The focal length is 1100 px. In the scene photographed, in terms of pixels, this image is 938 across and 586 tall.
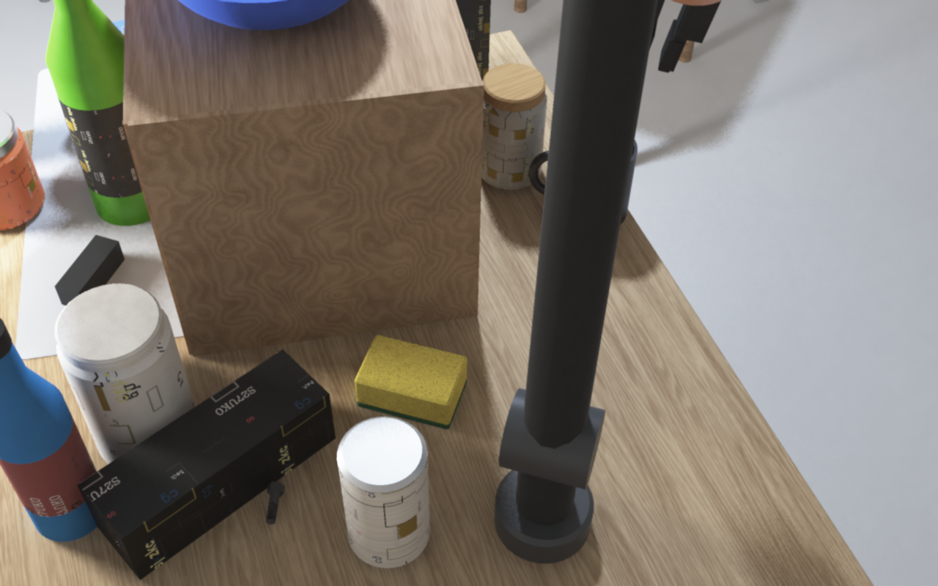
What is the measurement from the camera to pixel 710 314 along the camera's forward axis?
6.057 feet

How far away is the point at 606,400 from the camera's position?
38.88 inches

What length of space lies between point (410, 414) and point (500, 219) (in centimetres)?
26.6

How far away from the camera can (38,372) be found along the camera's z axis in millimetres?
1000

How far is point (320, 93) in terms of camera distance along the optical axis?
0.84 m

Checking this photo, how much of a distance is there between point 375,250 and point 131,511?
0.963 ft

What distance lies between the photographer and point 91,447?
0.95 m

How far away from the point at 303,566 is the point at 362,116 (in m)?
0.36

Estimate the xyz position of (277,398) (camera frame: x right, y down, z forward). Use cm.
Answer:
(-15.7, 8.7, 90.2)

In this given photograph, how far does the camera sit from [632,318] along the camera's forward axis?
1.05m

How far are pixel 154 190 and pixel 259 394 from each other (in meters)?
0.18

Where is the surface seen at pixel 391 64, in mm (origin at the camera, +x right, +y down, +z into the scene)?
(-60, -178, 860)

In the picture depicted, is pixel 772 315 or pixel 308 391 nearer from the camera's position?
pixel 308 391

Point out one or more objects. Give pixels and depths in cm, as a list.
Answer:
- box [209, 462]: 86.1 cm
- sponge [411, 381]: 95.1 cm

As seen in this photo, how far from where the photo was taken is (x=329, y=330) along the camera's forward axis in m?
1.02

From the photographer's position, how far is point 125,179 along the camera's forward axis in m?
1.08

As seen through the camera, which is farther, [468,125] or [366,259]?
[366,259]
